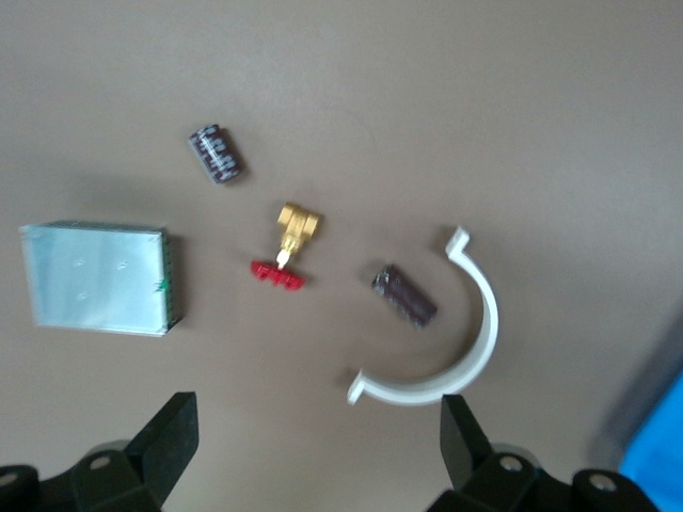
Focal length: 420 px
distance camera to the spot at (106, 345) (metres):
0.440
est. distance the spot at (449, 425) to the spot at (454, 385) (metres):
0.277
the spot at (486, 261) depth estimate (metres):
0.391
nearer item, the spot at (340, 65) vs the spot at (449, 425):
spot at (449, 425)
